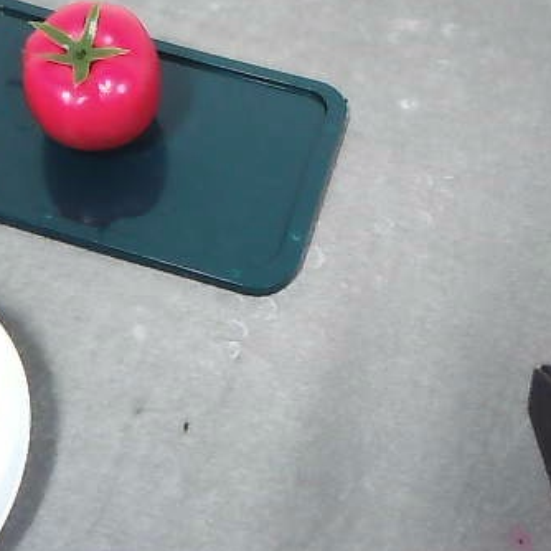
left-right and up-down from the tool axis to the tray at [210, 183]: Left: 27 mm, down: 70 mm.
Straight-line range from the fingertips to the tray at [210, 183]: 319 mm.
